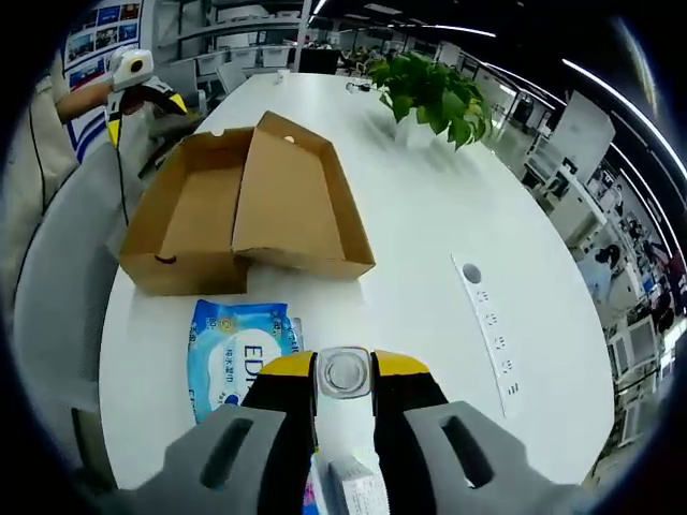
the point at (202, 244) distance to camera ... 29 cm.
depth excess of the point at (436, 250) over the point at (269, 358) ... 17 cm.
the point at (393, 315) observed depth ... 28 cm.
